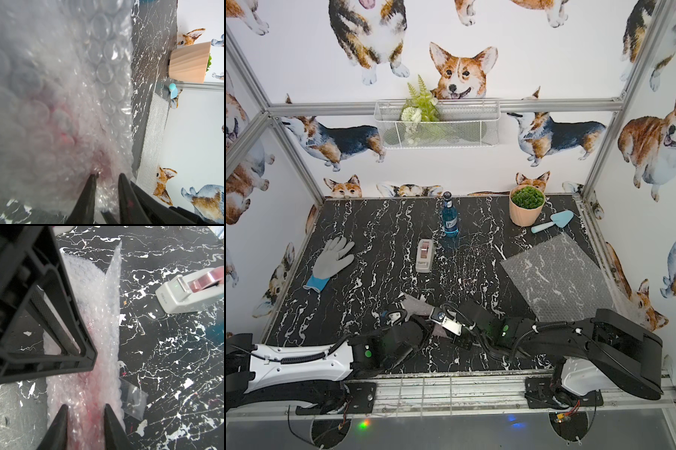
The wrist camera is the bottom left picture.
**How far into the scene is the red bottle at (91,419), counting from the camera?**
It's 96 millimeters away.

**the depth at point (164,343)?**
227 millimeters.

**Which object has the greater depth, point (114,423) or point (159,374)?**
Point (159,374) is the farther one.

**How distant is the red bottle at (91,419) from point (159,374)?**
That's roughly 135 millimeters.

